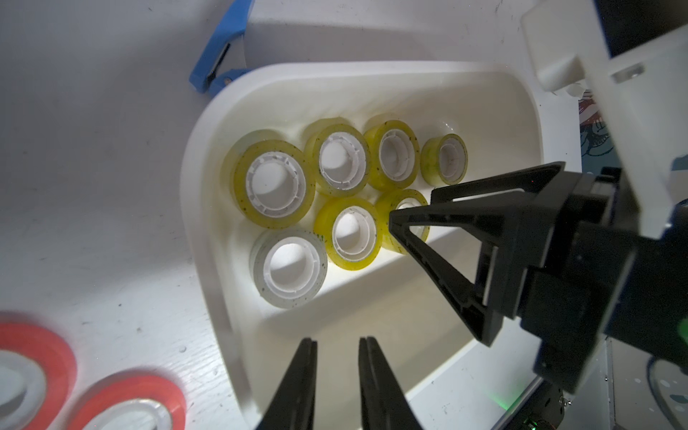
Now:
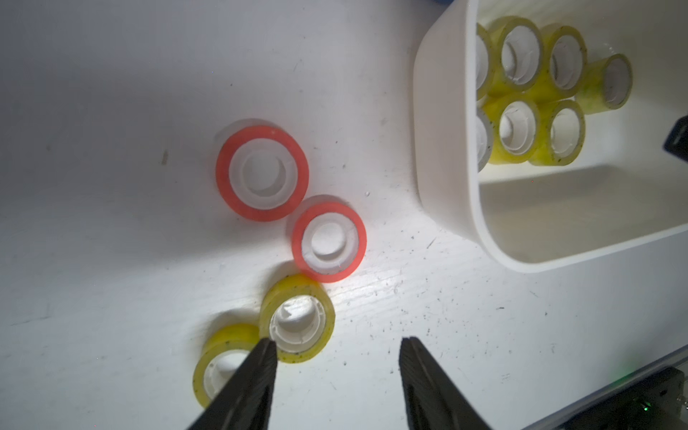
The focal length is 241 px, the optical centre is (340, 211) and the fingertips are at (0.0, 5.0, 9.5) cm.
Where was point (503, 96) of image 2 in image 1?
[334, 203]
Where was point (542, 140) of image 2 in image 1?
[384, 237]
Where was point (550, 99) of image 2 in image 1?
[388, 192]
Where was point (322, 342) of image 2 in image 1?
out of view
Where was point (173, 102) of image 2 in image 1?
out of view
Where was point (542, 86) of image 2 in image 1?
[376, 182]
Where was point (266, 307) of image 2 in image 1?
out of view
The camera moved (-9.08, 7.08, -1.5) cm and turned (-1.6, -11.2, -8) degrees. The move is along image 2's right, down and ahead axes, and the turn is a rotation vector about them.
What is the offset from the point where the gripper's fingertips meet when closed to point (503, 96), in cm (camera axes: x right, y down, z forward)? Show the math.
In image 1: (334, 203)
Lens distortion: small
With the camera's turn undone = (334, 203) rotated by (1.6, 11.2, 8) degrees = (383, 199)
Parallax in x = 383 - 503 = -120 px
Pixels from centre = 383 - 340 = 43 px
Depth = (focal length × move right - pixels from centre × move ahead) / parallax = (241 × (-9.08) - 43 × (-1.5)) / (-120) = (-2188.28 - (-64.5)) / (-120) = -2123.78 / (-120) = 17.7 cm
Right of the camera ≈ 11.9 cm
Down from the camera ≈ -7.9 cm
Offset = (right, down, depth) - fingertips = (11.9, -7.9, 17.7) - (0.0, 5.0, 9.5) = (11.9, -12.9, 8.2) cm
Is that point where the fingertips would close? no
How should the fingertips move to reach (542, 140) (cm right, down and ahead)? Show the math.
In image 1: (384, 237)
Lens distortion: small
With the camera's turn undone = (384, 237) rotated by (1.6, 11.2, 8) degrees = (431, 241)
Parallax in x = 431 - 542 = -111 px
Pixels from centre = 431 - 340 = 91 px
Depth = (focal length × move right - pixels from centre × move ahead) / parallax = (241 × (-9.08) - 91 × (-1.5)) / (-111) = (-2188.28 - (-136.5)) / (-111) = -2051.78 / (-111) = 18.5 cm
Right of the camera ≈ 15.5 cm
Down from the camera ≈ -5.1 cm
Offset = (right, down, depth) - fingertips = (15.5, -5.1, 18.5) - (0.0, 5.0, 9.5) = (15.5, -10.1, 9.0) cm
Is that point where the fingertips would close? no
